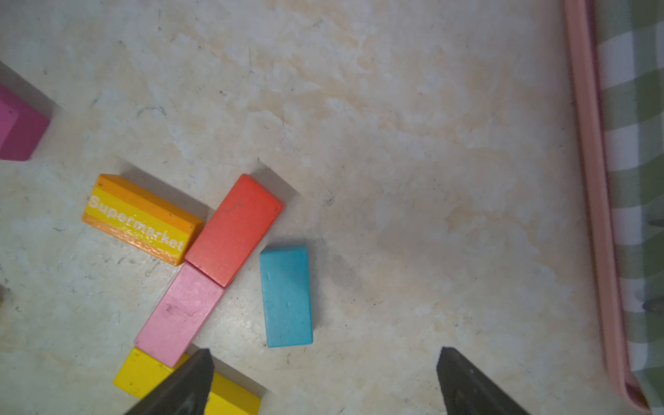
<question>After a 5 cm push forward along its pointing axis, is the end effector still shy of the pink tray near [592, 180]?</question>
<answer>yes</answer>
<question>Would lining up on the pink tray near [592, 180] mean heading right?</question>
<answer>yes</answer>
